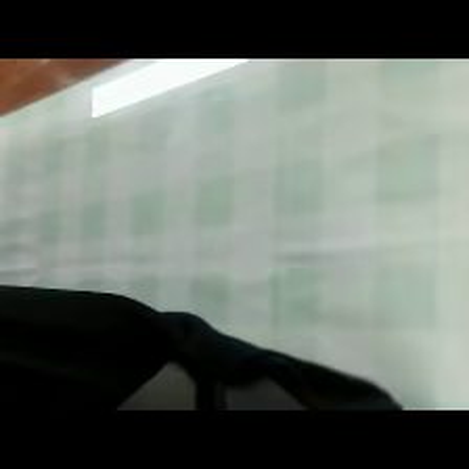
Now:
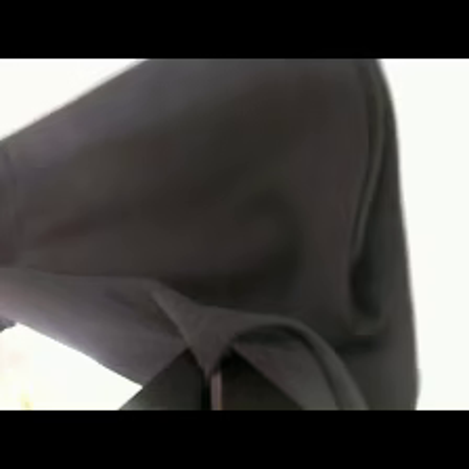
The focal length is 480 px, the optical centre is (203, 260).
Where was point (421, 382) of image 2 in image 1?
out of view
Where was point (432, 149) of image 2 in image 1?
out of view
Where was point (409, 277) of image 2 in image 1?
out of view
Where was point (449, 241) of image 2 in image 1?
out of view
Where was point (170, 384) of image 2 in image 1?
on the gripper
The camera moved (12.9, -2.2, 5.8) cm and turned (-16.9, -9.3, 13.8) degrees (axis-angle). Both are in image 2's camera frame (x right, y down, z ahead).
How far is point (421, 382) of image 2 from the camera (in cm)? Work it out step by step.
In image 1: out of view, so can't triangulate
Depth ≈ 21.9 cm
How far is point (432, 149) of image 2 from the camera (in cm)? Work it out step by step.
In image 1: out of view, so can't triangulate
Depth ≈ 19.2 cm
